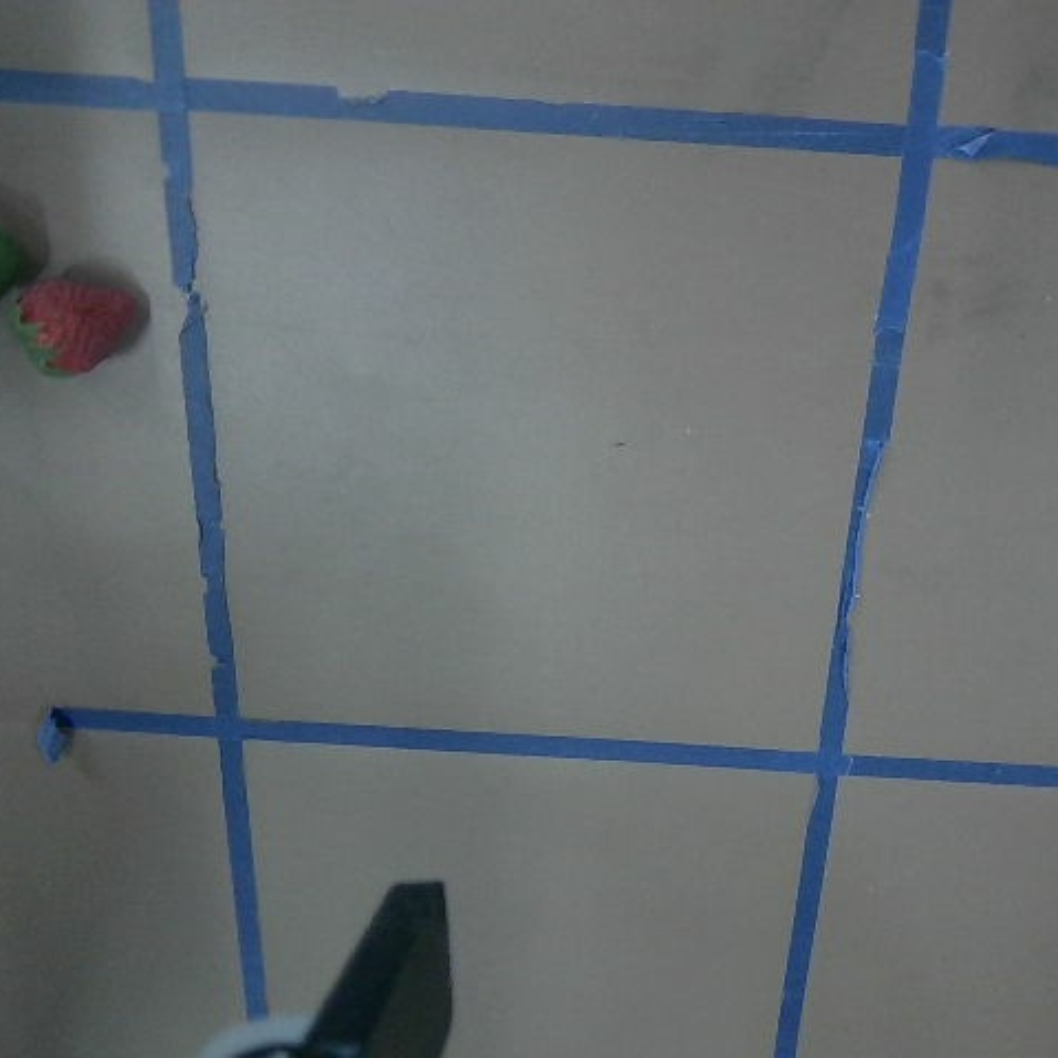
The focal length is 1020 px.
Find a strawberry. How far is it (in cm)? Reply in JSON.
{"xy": [71, 325], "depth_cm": 33.7}
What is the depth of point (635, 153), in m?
0.34
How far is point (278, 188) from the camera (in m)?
0.34
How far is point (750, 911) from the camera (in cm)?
44.5
